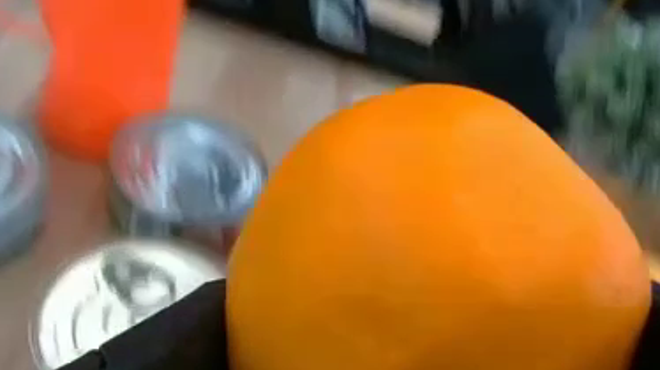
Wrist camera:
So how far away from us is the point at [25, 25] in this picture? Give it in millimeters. 414 mm
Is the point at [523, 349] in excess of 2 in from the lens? Yes
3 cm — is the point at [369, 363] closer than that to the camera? No
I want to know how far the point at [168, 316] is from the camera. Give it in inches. 3.5 in
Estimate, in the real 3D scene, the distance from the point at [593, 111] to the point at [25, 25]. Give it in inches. 16.8 in
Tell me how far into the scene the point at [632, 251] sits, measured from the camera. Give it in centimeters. 8.5 cm
